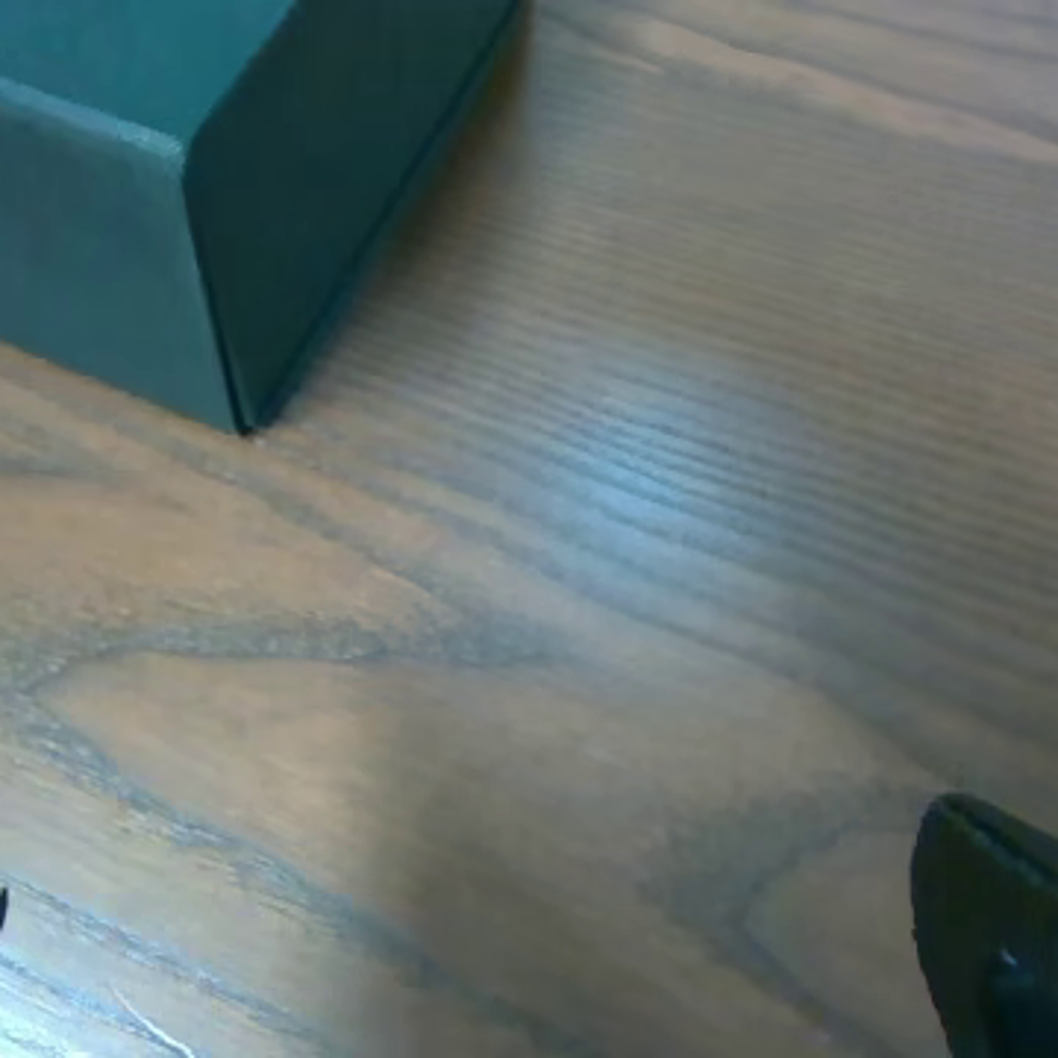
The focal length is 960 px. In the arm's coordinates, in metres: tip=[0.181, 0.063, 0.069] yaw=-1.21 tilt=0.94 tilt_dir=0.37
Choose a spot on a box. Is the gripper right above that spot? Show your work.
Box: at (110, 174)
Going straight down, the gripper lands at: (439, 953)
Offset right in the image ≈ -0.053 m
Offset up in the image ≈ 0.104 m
Image right, in the arm's axes = (cos(yaw), sin(yaw)) = (cos(-1.21), sin(-1.21)) = (0.353, -0.936)
Image up, in the arm's axes = (-sin(yaw), cos(yaw)) = (0.936, 0.353)
Move = offset right × image right + offset up × image up = -0.053 × (0.353, -0.936) + 0.104 × (0.936, 0.353) = (0.079, 0.086) m
Target = tip + move = (0.181, 0.063) + (0.079, 0.086) = (0.260, 0.149) m
Distance to move = √(0.079² + 0.086²) = 0.117 m
Lined up (within 0.02 m)? 0.117 ≥ 0.02, so no
